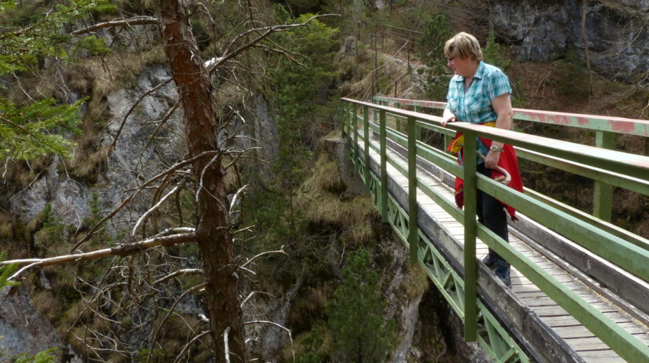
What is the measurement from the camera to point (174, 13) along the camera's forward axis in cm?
319

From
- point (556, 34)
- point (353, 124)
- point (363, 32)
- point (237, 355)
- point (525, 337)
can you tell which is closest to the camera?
point (525, 337)

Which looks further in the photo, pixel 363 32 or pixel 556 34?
pixel 556 34

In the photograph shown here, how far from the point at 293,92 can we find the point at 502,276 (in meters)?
7.64

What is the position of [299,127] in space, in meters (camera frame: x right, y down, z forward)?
(-0.62, -1.36, 11.07)

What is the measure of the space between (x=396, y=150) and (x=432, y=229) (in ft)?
14.0

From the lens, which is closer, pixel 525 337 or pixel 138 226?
pixel 525 337

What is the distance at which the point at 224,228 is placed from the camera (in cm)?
332

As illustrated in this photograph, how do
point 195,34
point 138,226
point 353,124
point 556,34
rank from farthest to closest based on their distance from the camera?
point 556,34, point 195,34, point 353,124, point 138,226

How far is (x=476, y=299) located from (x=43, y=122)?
3018mm

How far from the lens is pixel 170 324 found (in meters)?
10.4

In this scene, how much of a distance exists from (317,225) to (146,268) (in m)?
7.18

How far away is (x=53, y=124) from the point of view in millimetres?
2951

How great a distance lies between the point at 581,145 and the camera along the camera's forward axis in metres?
1.71

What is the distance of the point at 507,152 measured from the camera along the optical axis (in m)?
2.89

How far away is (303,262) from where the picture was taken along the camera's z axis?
9.91m

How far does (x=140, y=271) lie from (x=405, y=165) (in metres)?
3.89

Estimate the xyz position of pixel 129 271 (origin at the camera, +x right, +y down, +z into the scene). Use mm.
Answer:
(-1370, 634, 3080)

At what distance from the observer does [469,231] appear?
268 cm

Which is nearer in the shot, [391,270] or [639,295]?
[639,295]

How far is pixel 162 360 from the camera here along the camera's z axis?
993cm

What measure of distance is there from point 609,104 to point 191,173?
14.9m

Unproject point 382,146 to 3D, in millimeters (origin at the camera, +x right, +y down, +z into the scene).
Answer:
(719, -433, 5457)
